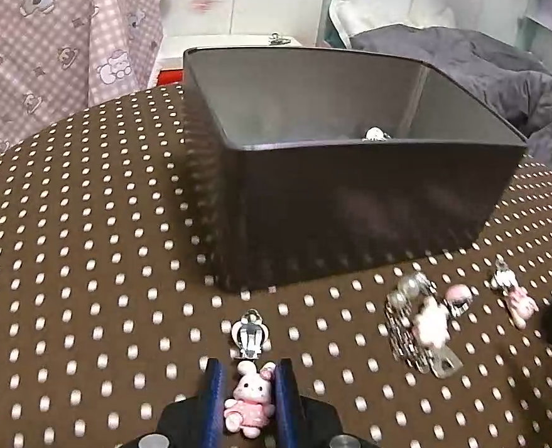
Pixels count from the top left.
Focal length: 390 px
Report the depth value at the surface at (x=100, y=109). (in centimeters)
25.2 cm.
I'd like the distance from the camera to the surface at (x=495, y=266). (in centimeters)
18.6 cm.
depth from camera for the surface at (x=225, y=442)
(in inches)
4.3 in.
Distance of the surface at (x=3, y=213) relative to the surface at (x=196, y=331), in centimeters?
12.5 cm.
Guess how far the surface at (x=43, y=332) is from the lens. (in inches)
4.9 in.
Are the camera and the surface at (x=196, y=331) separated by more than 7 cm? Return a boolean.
True
